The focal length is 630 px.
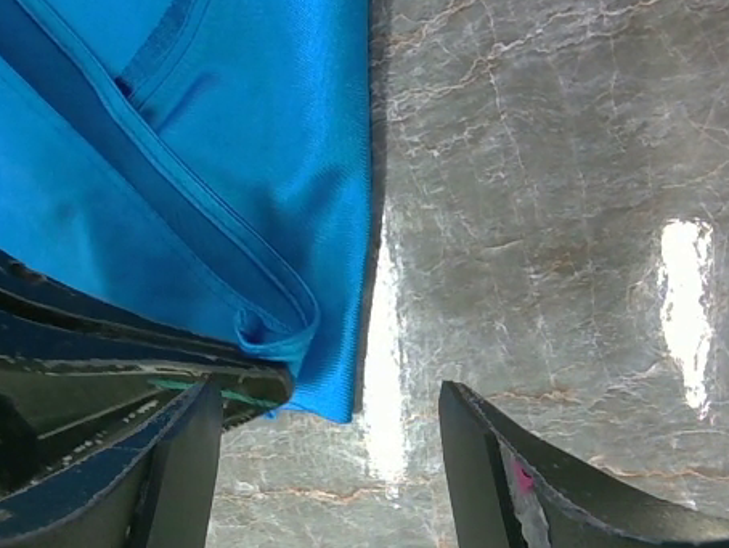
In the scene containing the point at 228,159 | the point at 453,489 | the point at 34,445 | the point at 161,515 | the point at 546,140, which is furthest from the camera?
the point at 228,159

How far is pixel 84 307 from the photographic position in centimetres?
16.7

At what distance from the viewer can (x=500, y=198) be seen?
19.4 cm

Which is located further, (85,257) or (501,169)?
(85,257)

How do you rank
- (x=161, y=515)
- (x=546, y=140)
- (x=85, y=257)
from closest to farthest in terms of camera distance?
(x=161, y=515) < (x=546, y=140) < (x=85, y=257)

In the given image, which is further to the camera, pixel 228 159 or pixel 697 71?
pixel 228 159

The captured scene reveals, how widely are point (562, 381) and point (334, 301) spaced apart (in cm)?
7.7

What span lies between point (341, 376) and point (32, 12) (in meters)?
0.182

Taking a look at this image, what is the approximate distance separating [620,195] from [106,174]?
0.172 metres

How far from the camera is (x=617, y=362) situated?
0.191 m

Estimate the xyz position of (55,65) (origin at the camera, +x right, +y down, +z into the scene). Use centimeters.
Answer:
(-11.7, -7.9, 23.5)

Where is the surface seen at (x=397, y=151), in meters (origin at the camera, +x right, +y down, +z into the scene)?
(0.010, -0.039, 0.203)

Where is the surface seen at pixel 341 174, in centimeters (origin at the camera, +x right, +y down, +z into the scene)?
(-0.7, -3.1, 19.6)

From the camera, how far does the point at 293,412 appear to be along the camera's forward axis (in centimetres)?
23.3

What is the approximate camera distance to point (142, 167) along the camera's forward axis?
223 millimetres

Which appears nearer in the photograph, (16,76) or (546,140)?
(546,140)

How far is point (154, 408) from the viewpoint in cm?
17.3

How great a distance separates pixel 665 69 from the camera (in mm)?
174

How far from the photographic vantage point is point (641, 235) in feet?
0.599

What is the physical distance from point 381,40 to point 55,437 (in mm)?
151

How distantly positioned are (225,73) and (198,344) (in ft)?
0.300

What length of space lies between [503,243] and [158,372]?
10.9 cm

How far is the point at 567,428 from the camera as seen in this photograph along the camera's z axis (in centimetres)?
19.9
